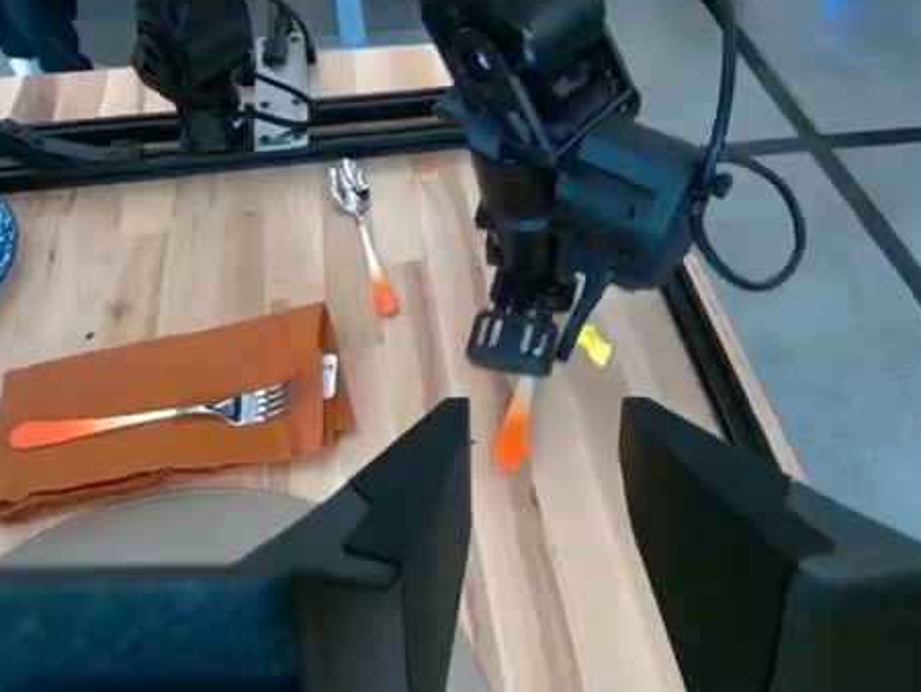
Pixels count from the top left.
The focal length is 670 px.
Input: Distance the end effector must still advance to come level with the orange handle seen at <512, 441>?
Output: 297 millimeters.
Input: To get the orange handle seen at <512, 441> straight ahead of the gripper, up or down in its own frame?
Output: Down.
